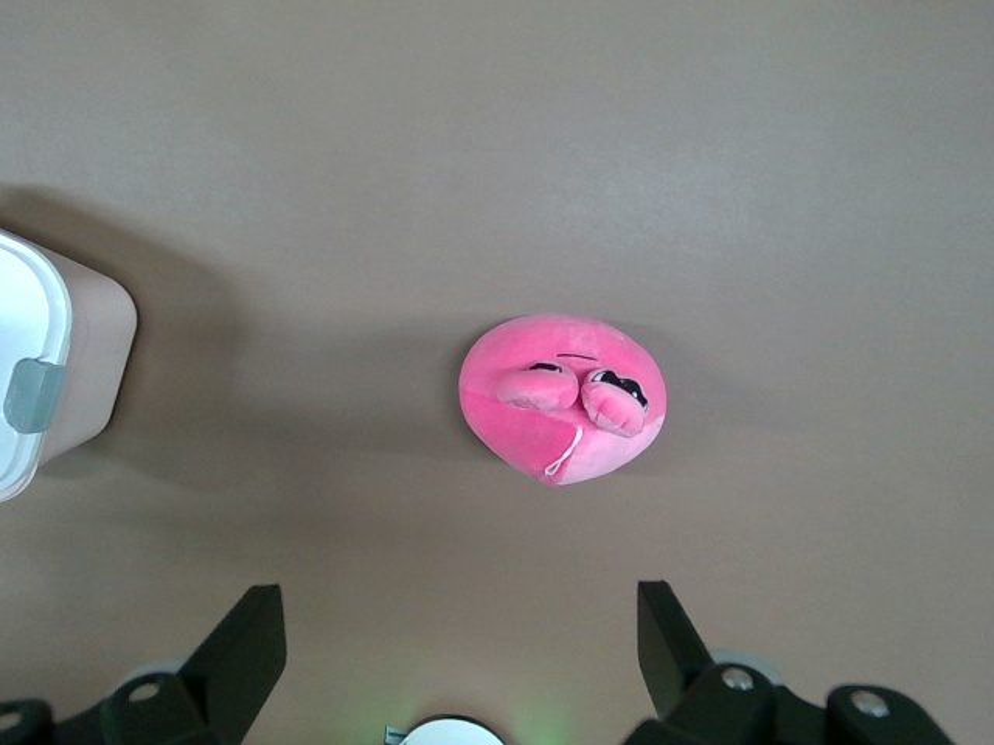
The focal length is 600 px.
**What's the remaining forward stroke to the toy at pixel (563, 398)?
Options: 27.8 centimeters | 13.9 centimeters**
27.8 centimeters

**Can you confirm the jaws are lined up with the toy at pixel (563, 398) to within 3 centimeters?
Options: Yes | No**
No

